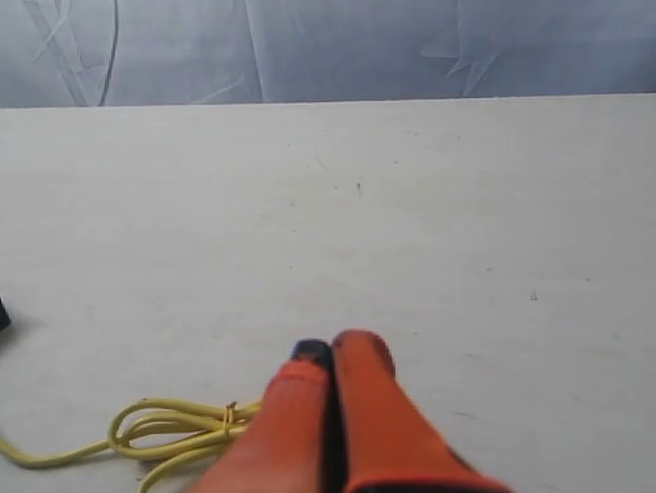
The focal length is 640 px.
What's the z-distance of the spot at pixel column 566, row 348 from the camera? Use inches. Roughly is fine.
Somewhere near 14 inches.
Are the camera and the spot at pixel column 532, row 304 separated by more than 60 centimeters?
no
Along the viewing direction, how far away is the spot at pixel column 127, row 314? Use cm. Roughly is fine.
The depth is 43 centimeters.
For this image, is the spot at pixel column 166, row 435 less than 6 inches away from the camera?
no
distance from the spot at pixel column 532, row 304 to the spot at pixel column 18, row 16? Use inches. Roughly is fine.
My estimate is 31 inches.
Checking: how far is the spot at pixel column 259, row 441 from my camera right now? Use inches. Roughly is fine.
Looks like 3 inches.
